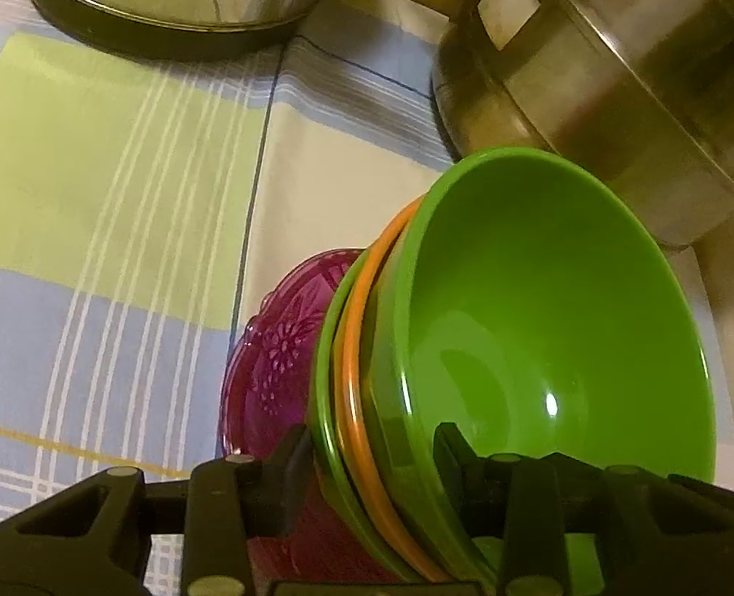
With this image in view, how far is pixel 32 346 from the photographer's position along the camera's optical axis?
0.20m

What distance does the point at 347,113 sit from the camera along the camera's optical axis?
13.53 inches

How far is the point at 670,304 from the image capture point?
0.19m

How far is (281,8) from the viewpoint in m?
0.30

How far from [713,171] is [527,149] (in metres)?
0.19

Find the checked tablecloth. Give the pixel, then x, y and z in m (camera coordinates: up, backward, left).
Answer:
[28,222], at (0.036, -0.219, 0.160)

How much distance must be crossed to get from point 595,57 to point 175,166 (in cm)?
23.5

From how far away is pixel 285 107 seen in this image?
31.9 centimetres

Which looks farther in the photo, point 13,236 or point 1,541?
point 13,236

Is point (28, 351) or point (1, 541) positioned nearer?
point (1, 541)

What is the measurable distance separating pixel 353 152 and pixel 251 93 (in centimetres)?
7.5

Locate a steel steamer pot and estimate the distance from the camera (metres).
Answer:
(665, 62), 0.235 metres

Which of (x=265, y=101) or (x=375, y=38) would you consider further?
(x=375, y=38)

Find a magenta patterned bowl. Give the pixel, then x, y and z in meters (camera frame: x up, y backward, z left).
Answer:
(274,366), at (-0.025, -0.197, 0.034)

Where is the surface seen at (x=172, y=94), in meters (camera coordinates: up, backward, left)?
(0.120, -0.288, 0.114)

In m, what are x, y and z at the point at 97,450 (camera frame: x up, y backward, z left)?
(-0.063, -0.198, 0.112)

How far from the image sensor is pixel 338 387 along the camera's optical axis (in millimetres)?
131

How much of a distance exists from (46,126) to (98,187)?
0.165ft

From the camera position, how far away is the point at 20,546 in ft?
0.20

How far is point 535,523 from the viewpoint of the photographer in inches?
3.03
